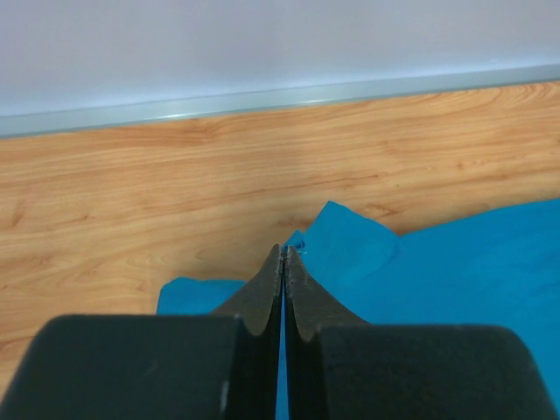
Query: How far does the point at (297,202) lie from the point of view of this shot?
Result: 351 millimetres.
Query: How far does the point at (273,307) lie from the point of view of this shot?
Result: 85 millimetres.
Query: How far does the point at (178,22) lie from the point of view of this shot?
Result: 309 millimetres.
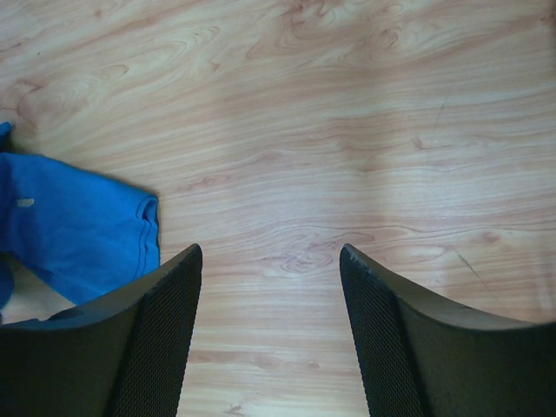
Query: How far does the point at (283,307) lie from the point of view of this shot?
Result: 301 millimetres.
Query: How far does the point at (122,48) lie from the point of view of this shot?
Result: 294 millimetres.
Query: How far does the point at (340,117) lie from the point of view of this shot?
Result: 250 millimetres.
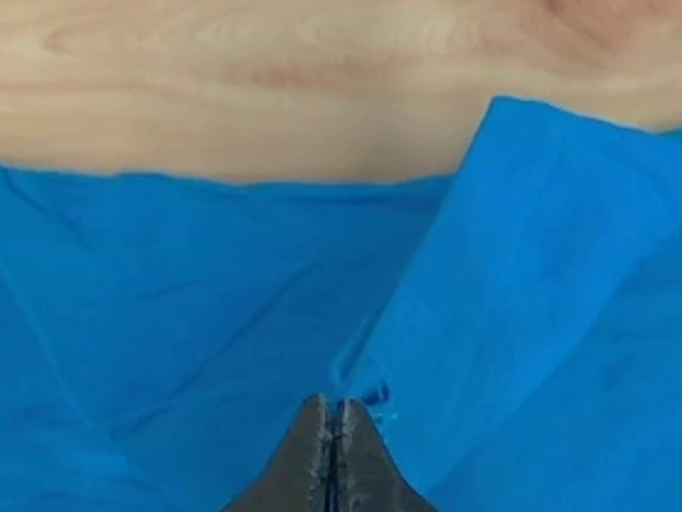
Query: How far does the point at (148,45) lie from the point of view of this shot?
Result: 311 millimetres.
Query: How far does the point at (38,441) lie from the point of view of this shot?
Result: 275 millimetres.
Query: How far does the point at (461,311) lie from the point of view of this shot?
Result: 251 millimetres.
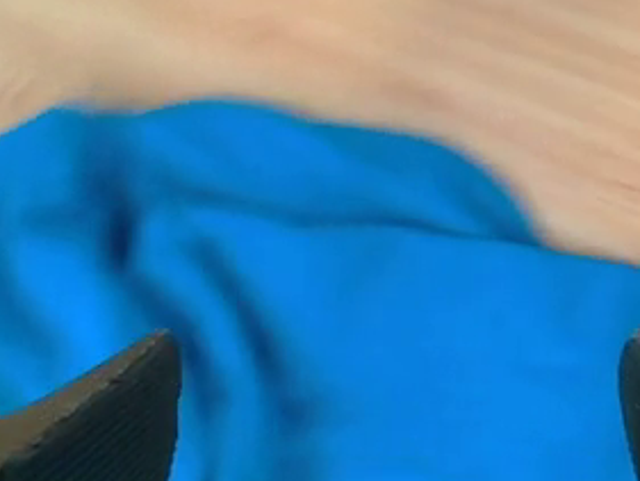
Query: How far does the point at (383,457) lie from the point of view of this shot?
Result: 342 millimetres.
Query: How far does the point at (269,343) lie from the point of view of this shot?
Result: 347 millimetres.
Query: How far does the point at (406,406) lie from the point of view of this shot?
Result: 338 millimetres.
